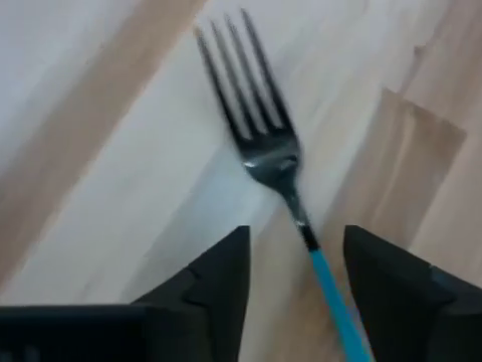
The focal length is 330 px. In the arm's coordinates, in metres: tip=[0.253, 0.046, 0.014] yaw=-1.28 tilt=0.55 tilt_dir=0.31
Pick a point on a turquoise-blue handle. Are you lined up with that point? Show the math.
Turquoise-blue handle: pixel (350, 346)
Going straight down, the gripper lands at: (294, 242)
Gap right in the picture ≈ 0.021 m
Gap up in the picture ≈ -0.040 m
Picture right, in the arm's axes = (cos(yaw), sin(yaw)) = (cos(-1.28), sin(-1.28)) = (0.287, -0.958)
Picture up, in the arm's axes = (-sin(yaw), cos(yaw)) = (0.958, 0.287)
Move = gap right × picture right + gap up × picture up = 0.021 × (0.287, -0.958) + (-0.040) × (0.958, 0.287) = (-0.032, -0.032) m
Goal = tip + move = (0.253, 0.046) + (-0.032, -0.032) = (0.221, 0.014) m
Distance to move = √((-0.032)² + (-0.032)²) = 0.045 m
Lined up (within 0.02 m)? 0.045 ≥ 0.02, so no
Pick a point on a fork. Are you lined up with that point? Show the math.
Fork: pixel (268, 145)
Going straight down, the gripper lands at: (294, 242)
Gap right in the picture ≈ -0.010 m
Gap up in the picture ≈ 0.042 m
Picture right, in the arm's axes = (cos(yaw), sin(yaw)) = (cos(-1.28), sin(-1.28)) = (0.287, -0.958)
Picture up, in the arm's axes = (-sin(yaw), cos(yaw)) = (0.958, 0.287)
Move = gap right × picture right + gap up × picture up = -0.010 × (0.287, -0.958) + 0.042 × (0.958, 0.287) = (0.037, 0.022) m
Goal = tip + move = (0.253, 0.046) + (0.037, 0.022) = (0.290, 0.068) m
Distance to move = √(0.037² + 0.022²) = 0.043 m
Lined up (within 0.02 m)? 0.043 ≥ 0.02, so no
